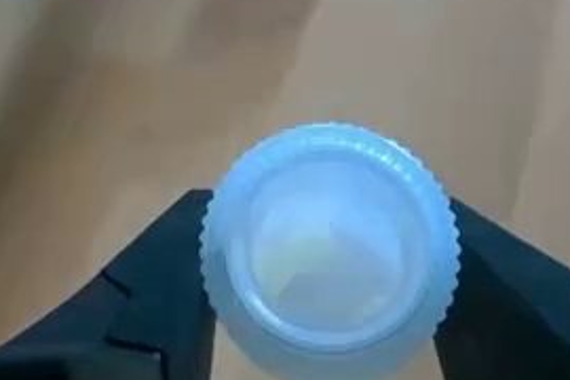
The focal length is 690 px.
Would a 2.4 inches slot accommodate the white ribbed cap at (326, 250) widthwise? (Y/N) Y
